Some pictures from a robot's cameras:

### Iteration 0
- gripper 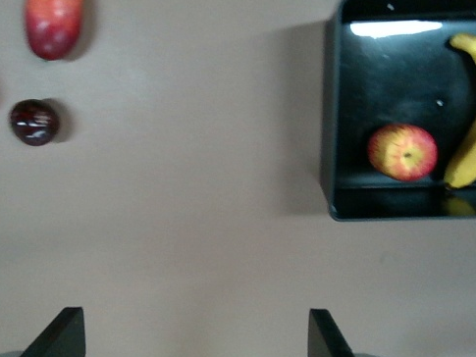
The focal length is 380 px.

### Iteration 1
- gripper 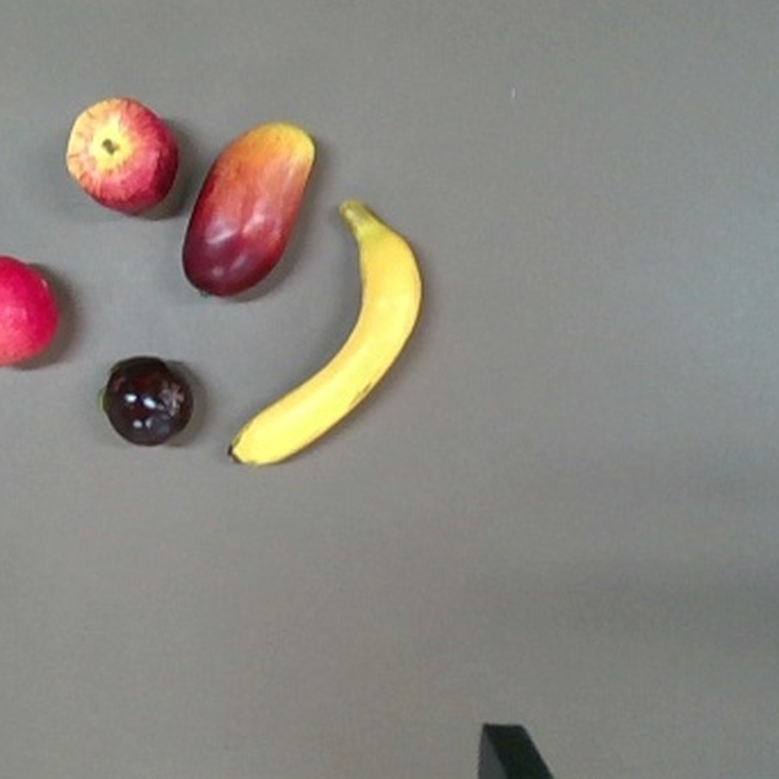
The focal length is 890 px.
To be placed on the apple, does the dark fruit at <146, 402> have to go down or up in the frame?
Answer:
Up.
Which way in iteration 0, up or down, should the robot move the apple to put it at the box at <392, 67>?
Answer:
Up.
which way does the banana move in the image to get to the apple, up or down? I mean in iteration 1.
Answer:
Up.
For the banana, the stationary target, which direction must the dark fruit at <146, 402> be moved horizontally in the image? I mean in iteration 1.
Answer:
Right.
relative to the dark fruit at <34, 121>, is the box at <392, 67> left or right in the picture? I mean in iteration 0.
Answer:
Right.
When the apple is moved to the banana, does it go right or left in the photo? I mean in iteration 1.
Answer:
Right.
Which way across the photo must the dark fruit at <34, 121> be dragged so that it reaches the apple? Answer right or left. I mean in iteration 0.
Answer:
Right.
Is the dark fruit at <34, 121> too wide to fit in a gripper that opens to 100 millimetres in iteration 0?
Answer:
No.
